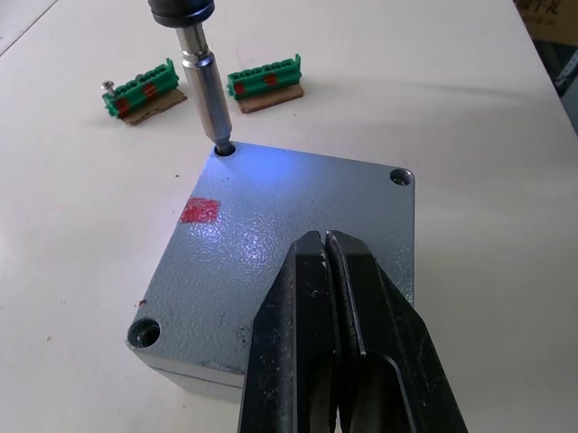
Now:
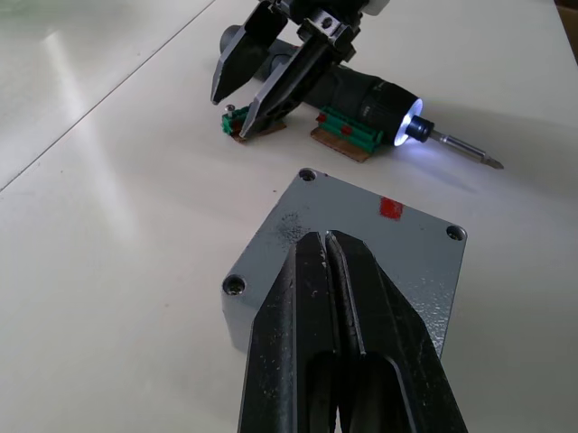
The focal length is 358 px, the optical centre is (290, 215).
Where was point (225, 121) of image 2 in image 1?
[107, 102]
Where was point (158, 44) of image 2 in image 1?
[26, 22]
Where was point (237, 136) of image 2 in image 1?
[127, 118]
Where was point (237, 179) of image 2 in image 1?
[131, 168]
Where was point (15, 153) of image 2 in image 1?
out of view
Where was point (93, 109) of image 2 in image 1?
out of view
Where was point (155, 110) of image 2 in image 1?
[27, 102]
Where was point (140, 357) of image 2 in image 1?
[15, 418]
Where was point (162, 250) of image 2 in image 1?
[41, 273]
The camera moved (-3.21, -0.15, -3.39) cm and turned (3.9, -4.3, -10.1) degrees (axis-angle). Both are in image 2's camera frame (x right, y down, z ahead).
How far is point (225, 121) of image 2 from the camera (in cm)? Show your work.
Match in image 1: (107, 102)
Lens distortion: small
With the camera's turn undone = (107, 102) rotated by (-3.9, 4.3, 10.1) degrees = (162, 105)
Disparity in x = 162 - 225 = -63 px
Pixels from centre = 162 - 290 = -128 px
Depth = (focal length · move right - pixels from centre · move ahead) / disparity = (358 · (-3.21) - (-128) · (-3.39)) / (-63) = (-1149.18 - 433.92) / (-63) = -1583.1 / (-63) = 25.1 cm
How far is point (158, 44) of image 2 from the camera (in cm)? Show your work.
Match in image 1: (26, 22)
Lens distortion: small
With the camera's turn undone = (26, 22) rotated by (-3.9, 4.3, 10.1) degrees = (106, 23)
Disparity in x = 106 - 158 = -52 px
Pixels from centre = 106 - 290 = -184 px
Depth = (focal length · move right - pixels from centre · move ahead) / disparity = (358 · (-3.21) - (-184) · (-3.39)) / (-52) = (-1149.18 - 623.76) / (-52) = -1772.94 / (-52) = 34.1 cm
